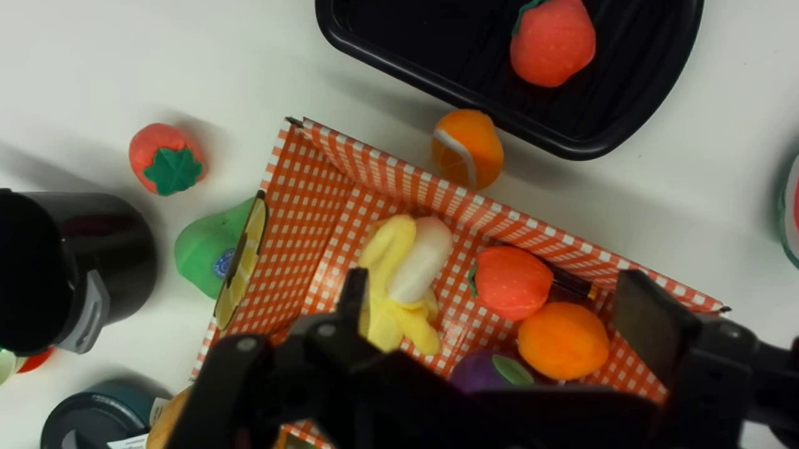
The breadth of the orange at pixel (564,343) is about two inches.
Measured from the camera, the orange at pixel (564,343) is twelve inches away.
